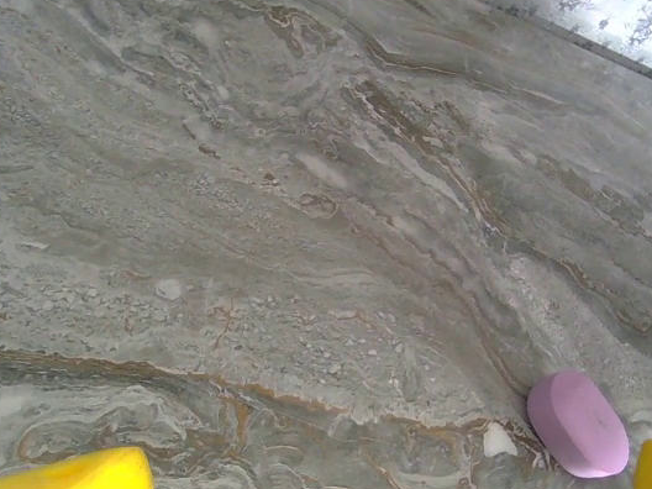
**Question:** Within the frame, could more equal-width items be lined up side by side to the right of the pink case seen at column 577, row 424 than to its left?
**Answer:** no

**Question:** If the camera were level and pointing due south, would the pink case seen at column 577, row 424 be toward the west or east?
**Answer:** west

